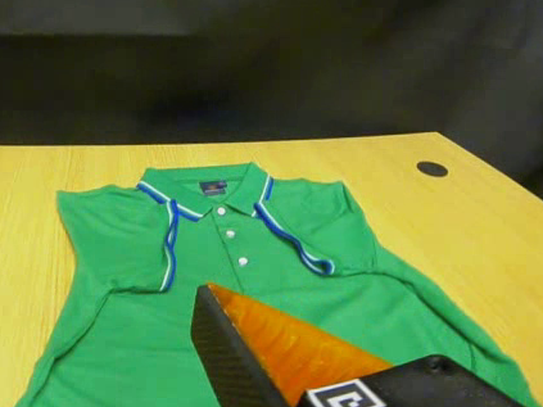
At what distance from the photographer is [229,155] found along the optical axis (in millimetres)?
600

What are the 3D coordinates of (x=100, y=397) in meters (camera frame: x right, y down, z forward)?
(-0.101, 0.163, 0.250)

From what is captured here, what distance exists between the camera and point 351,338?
1.135 feet

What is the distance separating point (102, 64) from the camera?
19.34 inches

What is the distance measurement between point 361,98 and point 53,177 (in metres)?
0.507

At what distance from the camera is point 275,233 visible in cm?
45.1

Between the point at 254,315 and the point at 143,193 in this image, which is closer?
the point at 254,315

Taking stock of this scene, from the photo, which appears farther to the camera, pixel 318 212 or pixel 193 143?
pixel 193 143

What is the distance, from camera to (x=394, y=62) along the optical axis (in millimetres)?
659

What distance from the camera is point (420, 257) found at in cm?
45.7

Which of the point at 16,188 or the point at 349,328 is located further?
the point at 16,188

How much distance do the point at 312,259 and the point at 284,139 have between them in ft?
0.994

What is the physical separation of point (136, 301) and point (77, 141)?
347mm

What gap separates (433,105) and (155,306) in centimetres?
63.4

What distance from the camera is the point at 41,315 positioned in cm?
29.4

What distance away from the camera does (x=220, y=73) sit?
55.5cm

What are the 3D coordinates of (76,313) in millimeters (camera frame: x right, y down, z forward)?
(-147, 108, 298)
